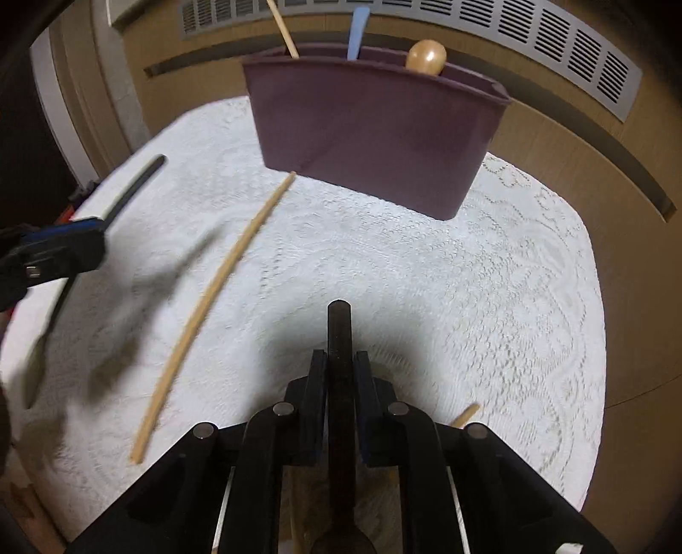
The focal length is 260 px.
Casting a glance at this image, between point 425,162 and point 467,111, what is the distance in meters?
0.048

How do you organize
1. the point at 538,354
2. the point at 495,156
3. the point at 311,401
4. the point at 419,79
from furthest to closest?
the point at 495,156 → the point at 538,354 → the point at 419,79 → the point at 311,401

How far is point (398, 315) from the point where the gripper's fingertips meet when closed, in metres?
0.042

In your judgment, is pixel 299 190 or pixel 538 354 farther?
pixel 299 190

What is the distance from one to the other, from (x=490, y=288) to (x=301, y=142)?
17.4cm

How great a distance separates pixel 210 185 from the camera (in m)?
0.203

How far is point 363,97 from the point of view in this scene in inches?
5.05

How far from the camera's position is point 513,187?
210mm

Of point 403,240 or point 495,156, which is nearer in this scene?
point 403,240

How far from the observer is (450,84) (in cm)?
9.9

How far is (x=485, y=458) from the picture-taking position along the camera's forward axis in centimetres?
5.4

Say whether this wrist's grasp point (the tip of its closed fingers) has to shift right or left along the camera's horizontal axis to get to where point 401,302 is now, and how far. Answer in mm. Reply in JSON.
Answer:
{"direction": "right", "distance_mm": 35}

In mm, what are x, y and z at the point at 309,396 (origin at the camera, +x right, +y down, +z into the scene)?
(-11, 38, 87)

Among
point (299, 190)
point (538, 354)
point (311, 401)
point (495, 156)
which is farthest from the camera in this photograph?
point (495, 156)

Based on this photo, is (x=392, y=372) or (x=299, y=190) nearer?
(x=392, y=372)

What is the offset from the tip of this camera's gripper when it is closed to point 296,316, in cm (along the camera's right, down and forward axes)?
(-2.5, -2.1, 1.5)

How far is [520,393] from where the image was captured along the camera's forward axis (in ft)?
0.396

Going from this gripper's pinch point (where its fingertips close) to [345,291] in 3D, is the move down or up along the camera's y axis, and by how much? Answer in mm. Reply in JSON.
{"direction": "up", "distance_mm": 35}

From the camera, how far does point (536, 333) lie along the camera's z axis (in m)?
0.139

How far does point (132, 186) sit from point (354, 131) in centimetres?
13.8

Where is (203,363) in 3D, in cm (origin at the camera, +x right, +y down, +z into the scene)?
(-7.6, 4.1, 12.8)

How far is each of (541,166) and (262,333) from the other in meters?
0.320

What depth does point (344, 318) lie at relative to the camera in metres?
0.132

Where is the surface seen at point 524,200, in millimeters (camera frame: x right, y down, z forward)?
(184, -89, 203)

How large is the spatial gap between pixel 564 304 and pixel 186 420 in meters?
0.269

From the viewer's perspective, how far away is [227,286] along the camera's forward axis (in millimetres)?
152

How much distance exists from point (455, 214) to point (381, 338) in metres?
0.120
